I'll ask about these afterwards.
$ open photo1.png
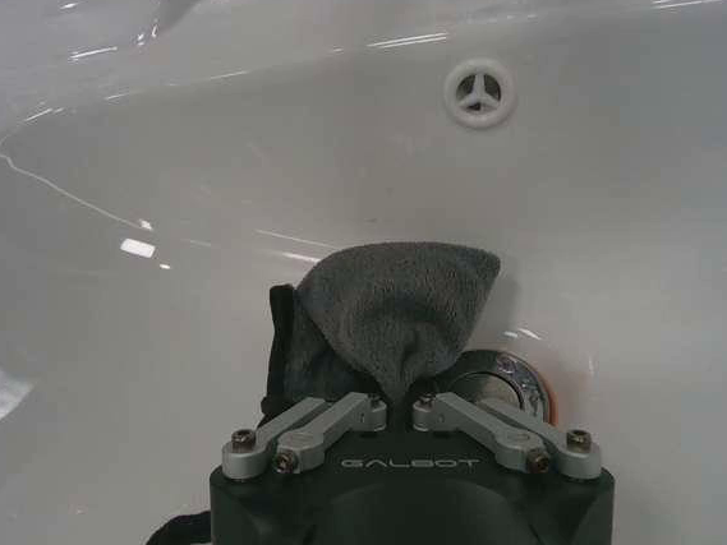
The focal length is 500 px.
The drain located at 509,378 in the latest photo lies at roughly 217 mm from the camera.
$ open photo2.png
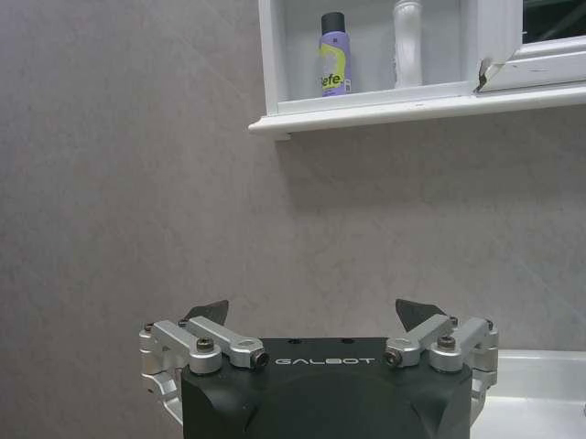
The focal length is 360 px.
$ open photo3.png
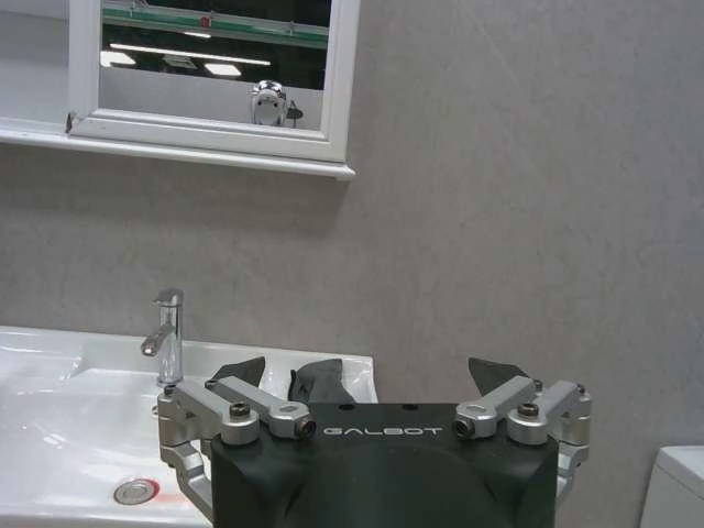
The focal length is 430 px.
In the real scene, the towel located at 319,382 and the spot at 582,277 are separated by 587 mm, point to point.
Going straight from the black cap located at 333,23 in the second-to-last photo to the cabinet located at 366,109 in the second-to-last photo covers 143 mm.
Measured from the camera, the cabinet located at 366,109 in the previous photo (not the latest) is 458 mm away.
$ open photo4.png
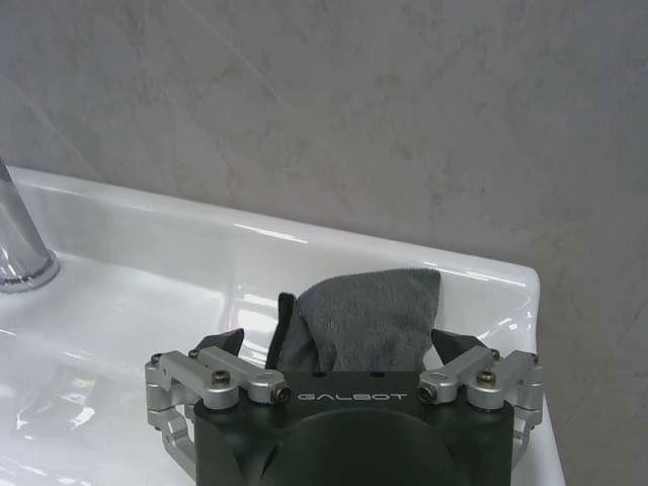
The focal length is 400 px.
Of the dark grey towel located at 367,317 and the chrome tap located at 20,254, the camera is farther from the chrome tap.
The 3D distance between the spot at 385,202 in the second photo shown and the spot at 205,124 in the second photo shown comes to 334 mm.
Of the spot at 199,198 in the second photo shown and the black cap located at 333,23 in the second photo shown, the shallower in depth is the black cap located at 333,23 in the second photo shown.
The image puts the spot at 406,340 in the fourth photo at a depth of 223 mm.
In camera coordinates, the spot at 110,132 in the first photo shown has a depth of 257 mm.
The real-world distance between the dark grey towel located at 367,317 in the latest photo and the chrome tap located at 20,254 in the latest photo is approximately 281 mm.
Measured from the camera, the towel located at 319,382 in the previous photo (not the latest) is 784 mm away.
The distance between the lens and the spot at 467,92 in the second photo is 439 mm.
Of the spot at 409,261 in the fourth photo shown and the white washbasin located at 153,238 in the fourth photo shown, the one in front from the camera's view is the spot at 409,261 in the fourth photo shown.
